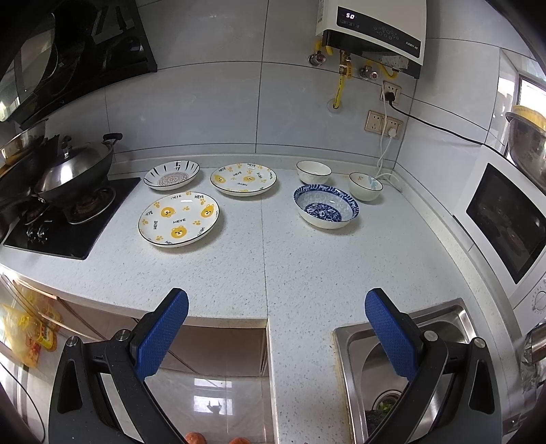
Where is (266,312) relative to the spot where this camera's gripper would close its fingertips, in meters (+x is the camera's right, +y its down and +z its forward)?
(-0.014, 0.100, 0.202)

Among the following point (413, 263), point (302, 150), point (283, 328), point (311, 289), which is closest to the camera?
point (283, 328)

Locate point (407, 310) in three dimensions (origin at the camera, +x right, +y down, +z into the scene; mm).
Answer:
(268, 162, 338)

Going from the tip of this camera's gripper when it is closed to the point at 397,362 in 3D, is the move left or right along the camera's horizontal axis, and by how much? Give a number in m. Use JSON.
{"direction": "right", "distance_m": 0.053}

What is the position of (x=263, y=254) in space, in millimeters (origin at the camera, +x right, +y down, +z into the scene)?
(-22, 51, 427)

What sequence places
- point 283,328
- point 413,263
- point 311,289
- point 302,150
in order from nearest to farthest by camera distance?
point 283,328, point 311,289, point 413,263, point 302,150

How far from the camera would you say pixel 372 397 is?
218 mm

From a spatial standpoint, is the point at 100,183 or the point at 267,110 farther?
the point at 267,110

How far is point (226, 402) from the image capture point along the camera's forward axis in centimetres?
73.0

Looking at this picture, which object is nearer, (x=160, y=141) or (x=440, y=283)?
(x=440, y=283)

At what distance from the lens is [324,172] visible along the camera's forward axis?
26.54 inches

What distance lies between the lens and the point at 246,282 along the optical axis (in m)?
0.373

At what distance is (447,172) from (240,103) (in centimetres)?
70.2

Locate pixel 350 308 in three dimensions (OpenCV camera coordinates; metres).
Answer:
(0.138, 0.142, 0.345)

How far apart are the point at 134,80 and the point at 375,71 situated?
797 mm

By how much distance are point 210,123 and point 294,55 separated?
35.6 centimetres

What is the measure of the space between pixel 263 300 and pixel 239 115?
0.569 m

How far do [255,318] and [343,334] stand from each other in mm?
147

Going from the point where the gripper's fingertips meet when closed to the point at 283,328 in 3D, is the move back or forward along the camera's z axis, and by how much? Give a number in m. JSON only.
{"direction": "forward", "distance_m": 0.183}

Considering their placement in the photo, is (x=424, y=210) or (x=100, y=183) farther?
(x=424, y=210)

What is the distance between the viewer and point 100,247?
385mm

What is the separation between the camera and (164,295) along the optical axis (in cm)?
32.8

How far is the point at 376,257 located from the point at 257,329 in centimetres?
31.0

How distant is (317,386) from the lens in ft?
0.787

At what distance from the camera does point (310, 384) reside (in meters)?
0.242

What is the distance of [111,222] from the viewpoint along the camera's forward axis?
0.454 metres

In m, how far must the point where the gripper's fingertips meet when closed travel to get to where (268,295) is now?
0.240
